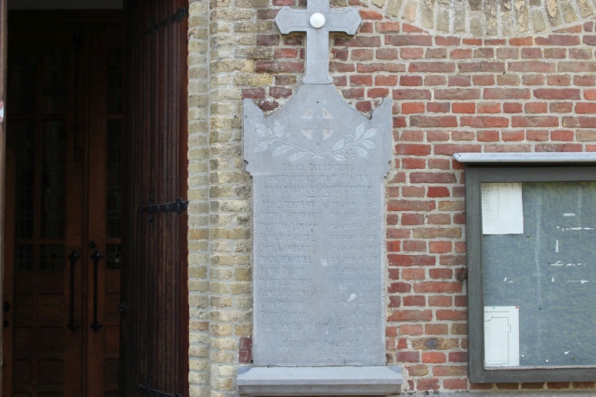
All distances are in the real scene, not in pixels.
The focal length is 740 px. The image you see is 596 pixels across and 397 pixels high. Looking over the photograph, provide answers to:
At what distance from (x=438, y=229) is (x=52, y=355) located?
3436 mm

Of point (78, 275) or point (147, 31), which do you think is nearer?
point (147, 31)

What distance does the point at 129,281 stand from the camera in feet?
16.2

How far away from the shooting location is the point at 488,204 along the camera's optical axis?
4.04 meters

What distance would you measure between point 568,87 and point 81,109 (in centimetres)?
373

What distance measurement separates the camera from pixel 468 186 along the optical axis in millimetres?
3989

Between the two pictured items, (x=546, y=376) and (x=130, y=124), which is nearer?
(x=546, y=376)

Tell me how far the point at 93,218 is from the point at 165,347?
183 centimetres

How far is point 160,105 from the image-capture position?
15.1 ft

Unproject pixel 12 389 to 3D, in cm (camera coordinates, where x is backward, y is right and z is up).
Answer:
(-585, -224, -150)

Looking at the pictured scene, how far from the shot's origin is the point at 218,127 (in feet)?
13.4

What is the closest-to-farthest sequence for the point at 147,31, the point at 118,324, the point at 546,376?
the point at 546,376 < the point at 147,31 < the point at 118,324

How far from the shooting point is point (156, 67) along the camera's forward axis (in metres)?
4.64

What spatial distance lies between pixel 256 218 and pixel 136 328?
1.36 meters

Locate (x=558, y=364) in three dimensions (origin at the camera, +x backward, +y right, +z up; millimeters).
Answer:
(-4009, 1408, -899)

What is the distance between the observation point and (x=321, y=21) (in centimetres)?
405

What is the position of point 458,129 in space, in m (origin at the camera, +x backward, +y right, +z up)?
(-4.10, 0.89, 0.38)

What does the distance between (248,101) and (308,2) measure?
0.64 meters

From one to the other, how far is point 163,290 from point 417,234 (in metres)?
1.58

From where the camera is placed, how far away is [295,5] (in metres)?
4.12

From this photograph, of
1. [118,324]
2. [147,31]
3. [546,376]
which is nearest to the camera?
[546,376]

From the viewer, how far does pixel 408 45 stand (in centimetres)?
412

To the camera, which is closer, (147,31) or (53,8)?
(147,31)
